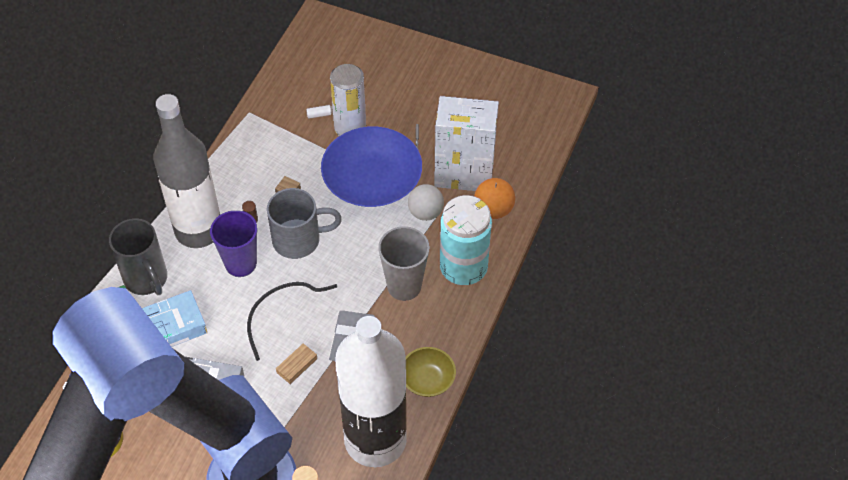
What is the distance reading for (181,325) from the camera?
6.023ft

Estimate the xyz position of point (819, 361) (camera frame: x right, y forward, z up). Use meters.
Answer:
(0.802, 2.548, -0.246)

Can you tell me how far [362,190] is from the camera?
6.585 feet

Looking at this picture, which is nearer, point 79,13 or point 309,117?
point 309,117

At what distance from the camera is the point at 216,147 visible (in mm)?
2064

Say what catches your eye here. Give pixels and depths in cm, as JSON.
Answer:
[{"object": "can", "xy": [348, 98], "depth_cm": 198.3}, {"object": "bowl", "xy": [429, 371], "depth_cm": 182.7}]

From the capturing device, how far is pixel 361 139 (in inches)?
80.67

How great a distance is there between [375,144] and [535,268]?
729 millimetres

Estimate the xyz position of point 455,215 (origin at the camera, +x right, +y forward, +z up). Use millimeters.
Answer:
(46, 1816, 35)

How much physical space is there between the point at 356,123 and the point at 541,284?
76.1 cm

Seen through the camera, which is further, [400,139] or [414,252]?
[400,139]

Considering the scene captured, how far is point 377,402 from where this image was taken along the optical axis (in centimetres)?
158.5

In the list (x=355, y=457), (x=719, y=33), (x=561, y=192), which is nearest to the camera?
(x=355, y=457)

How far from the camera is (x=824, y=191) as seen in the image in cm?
279.0

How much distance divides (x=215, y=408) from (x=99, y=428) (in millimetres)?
193

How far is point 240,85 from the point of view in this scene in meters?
2.96

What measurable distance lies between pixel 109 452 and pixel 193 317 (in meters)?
0.57

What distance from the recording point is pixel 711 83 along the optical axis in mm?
2967
